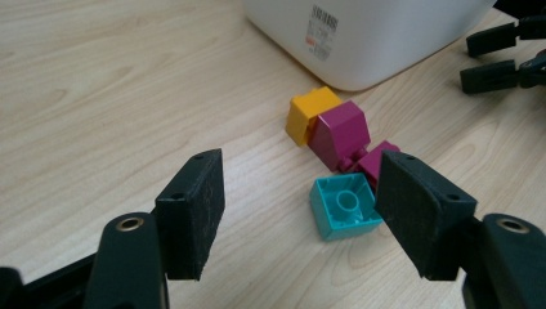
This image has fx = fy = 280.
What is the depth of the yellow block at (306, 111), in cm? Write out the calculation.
True size ≈ 4.2 cm
Endpoints: (288, 133), (327, 88)
Apparent size = √((327 - 288)² + (133 - 88)²) = 60 px
Distance = focal length · true size / apparent size = 280 · 4.2 / 60 = 19.6 cm
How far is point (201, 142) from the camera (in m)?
0.198
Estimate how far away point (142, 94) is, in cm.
21.6
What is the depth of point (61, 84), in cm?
21.2
